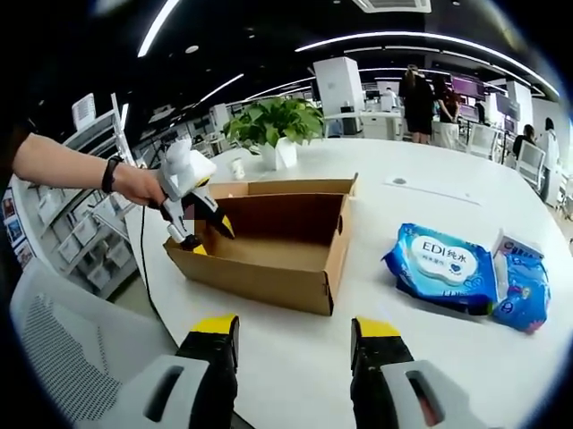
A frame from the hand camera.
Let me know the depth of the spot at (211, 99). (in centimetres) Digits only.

465.6

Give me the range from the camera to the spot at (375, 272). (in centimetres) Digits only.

25.7

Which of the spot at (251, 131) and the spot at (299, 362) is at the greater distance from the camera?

spot at (251, 131)

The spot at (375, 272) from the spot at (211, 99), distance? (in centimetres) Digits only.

678.3

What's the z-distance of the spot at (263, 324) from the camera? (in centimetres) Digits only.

22.7

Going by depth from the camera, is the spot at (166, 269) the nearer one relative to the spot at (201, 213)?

no

